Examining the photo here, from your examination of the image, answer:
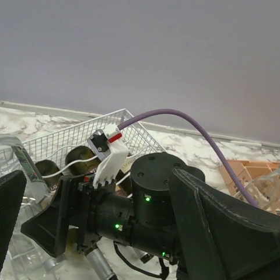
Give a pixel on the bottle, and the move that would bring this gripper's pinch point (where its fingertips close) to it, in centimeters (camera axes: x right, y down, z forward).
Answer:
[3,160], offset (-20.9, 1.5, 26.0)

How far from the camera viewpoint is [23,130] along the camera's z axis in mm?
681

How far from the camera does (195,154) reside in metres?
0.821

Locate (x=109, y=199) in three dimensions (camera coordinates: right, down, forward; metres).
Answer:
(-0.038, 0.073, 0.308)

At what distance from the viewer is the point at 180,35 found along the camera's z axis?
0.662 meters

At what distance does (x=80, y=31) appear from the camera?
2.053 ft

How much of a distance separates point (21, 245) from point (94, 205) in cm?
28.8

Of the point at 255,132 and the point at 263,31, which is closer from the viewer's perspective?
the point at 263,31

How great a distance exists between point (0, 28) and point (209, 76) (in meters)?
0.579

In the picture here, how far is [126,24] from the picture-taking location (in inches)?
24.70

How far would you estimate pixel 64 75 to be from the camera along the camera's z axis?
2.329 ft

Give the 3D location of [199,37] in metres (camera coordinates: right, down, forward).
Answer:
(0.149, -0.262, 0.671)

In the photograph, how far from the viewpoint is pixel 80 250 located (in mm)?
317

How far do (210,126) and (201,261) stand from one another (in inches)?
32.72

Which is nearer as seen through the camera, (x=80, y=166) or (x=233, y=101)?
(x=80, y=166)

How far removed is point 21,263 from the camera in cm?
45.8

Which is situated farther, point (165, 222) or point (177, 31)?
point (177, 31)

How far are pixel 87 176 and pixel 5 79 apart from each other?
0.553m
